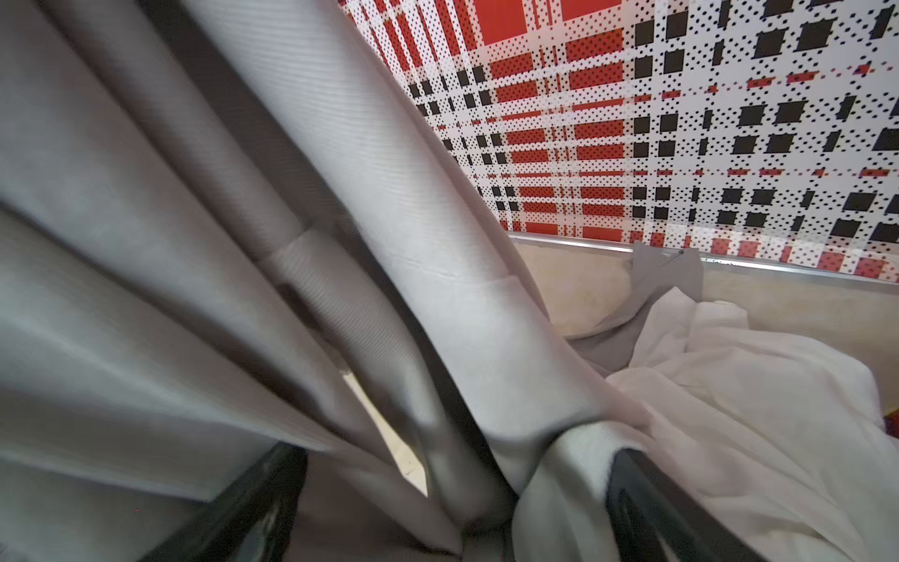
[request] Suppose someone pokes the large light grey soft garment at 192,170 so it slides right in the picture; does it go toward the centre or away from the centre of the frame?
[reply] toward the centre
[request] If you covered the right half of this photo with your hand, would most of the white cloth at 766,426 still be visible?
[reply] no
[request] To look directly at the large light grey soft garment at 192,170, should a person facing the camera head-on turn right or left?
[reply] right
